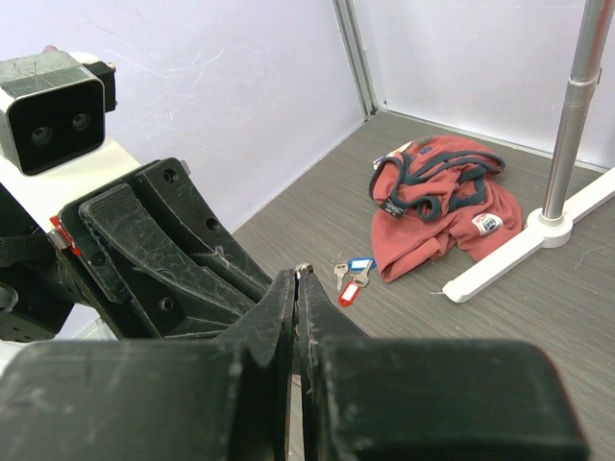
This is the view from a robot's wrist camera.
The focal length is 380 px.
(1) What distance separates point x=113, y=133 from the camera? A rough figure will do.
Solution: around 26 in
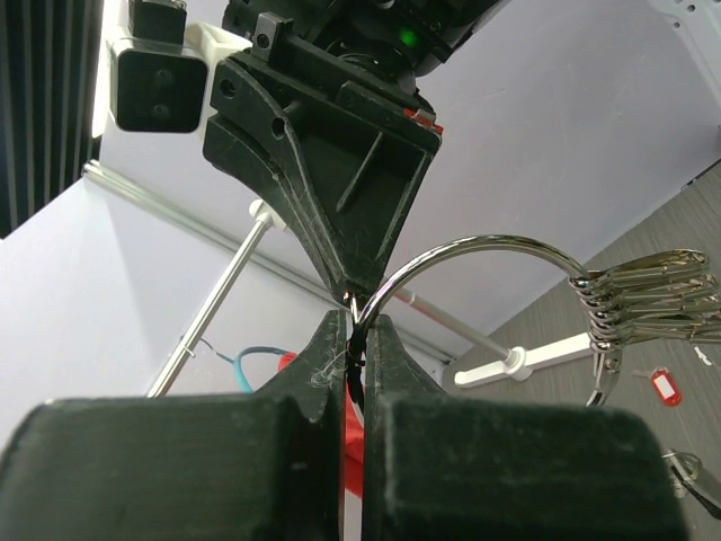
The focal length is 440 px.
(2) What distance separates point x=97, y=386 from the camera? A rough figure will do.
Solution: around 28 in
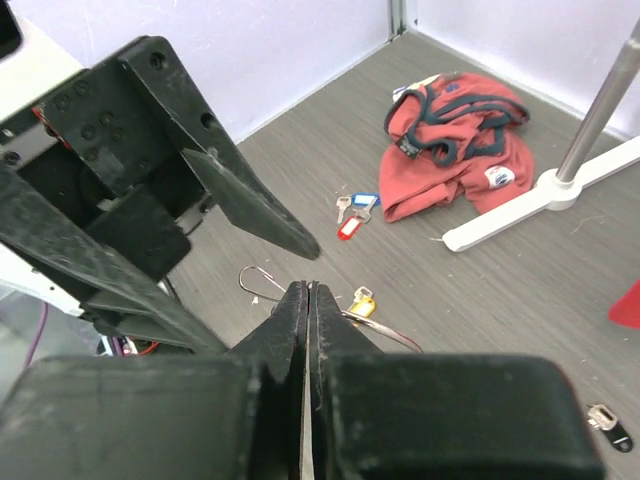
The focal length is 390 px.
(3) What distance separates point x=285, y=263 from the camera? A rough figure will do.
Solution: around 25 in
